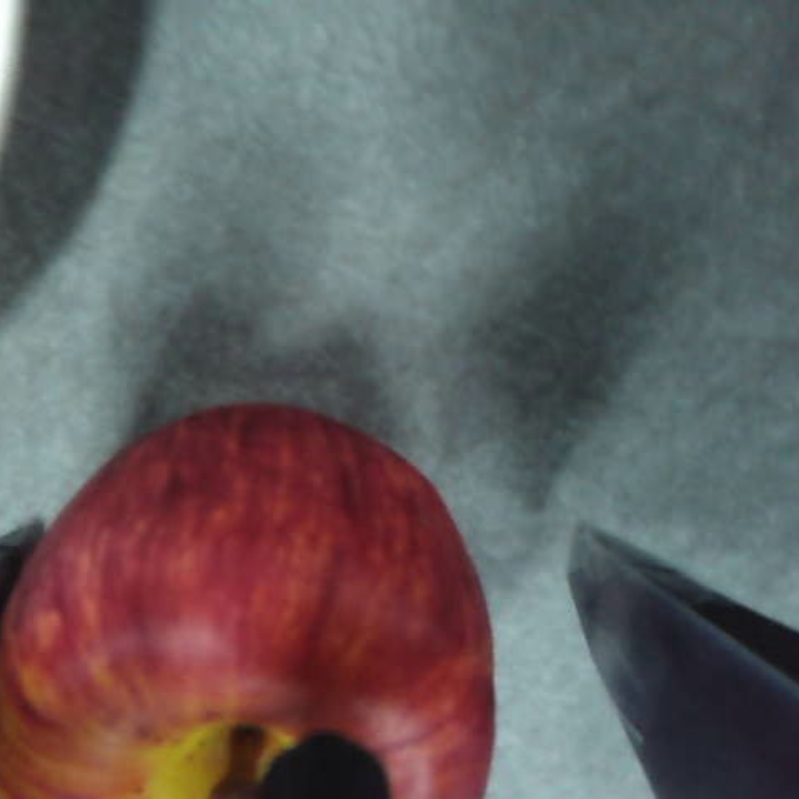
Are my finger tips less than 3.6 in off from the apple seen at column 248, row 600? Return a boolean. true
